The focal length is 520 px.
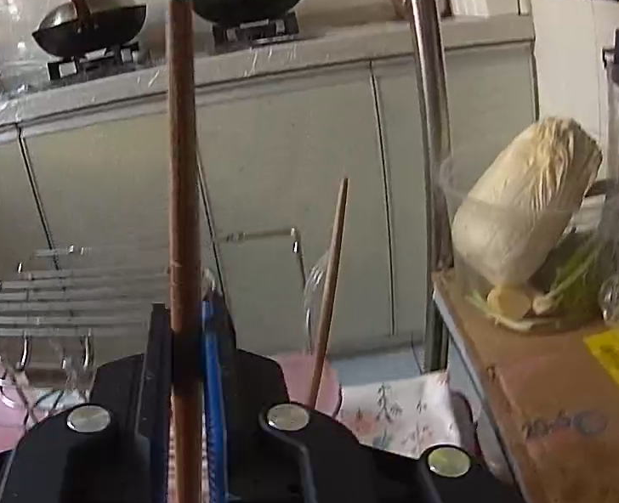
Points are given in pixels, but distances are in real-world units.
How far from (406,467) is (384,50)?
104.9cm

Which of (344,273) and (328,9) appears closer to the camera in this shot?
(344,273)

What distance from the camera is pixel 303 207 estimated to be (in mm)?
1163

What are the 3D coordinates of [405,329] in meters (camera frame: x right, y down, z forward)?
(0.251, 0.201, 1.334)

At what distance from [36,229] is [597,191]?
1.161 meters

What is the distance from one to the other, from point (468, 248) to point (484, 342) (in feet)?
0.333

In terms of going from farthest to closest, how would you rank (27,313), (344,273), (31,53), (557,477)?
(31,53), (344,273), (557,477), (27,313)

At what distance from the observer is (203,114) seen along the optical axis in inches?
41.61

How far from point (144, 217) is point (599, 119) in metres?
0.986

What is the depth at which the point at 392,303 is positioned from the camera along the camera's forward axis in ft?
4.241

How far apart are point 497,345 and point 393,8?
50.41 inches

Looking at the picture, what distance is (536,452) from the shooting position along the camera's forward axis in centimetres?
39.1

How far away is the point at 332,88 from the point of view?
1053 mm

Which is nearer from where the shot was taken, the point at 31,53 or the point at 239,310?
the point at 239,310

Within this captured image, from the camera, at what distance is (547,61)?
999 mm

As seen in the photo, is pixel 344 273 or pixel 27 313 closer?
pixel 27 313

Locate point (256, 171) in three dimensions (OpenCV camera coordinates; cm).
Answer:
(-11.4, -17.3, 111.8)

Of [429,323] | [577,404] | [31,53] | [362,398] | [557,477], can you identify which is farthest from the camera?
[31,53]

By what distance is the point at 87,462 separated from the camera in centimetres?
7.3

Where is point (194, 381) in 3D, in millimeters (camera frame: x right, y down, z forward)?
(-25, 30, 113)

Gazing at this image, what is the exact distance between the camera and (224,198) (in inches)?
44.91

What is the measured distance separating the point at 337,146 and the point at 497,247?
64.4cm

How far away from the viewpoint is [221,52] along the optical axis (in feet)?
3.382
